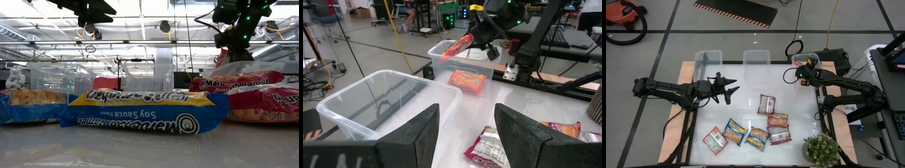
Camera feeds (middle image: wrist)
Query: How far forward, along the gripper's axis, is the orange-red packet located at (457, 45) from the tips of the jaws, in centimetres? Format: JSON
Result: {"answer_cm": 42.6}
